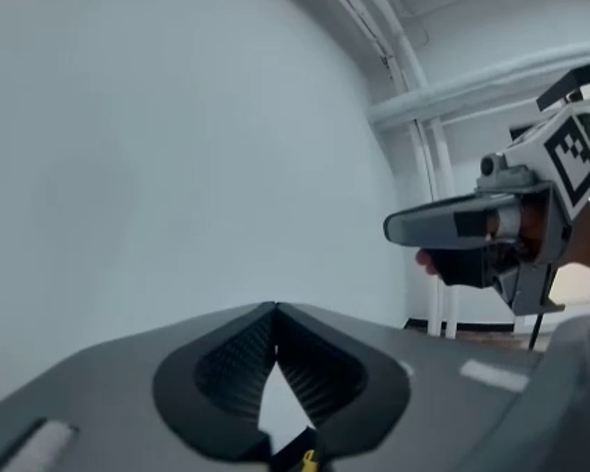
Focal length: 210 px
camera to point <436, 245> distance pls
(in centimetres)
15.2
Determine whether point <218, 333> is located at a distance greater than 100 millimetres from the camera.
no
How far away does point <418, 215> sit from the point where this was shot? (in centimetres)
15.6
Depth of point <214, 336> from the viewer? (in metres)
0.078
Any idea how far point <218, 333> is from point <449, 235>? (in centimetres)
16.5
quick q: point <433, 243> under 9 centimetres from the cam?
no
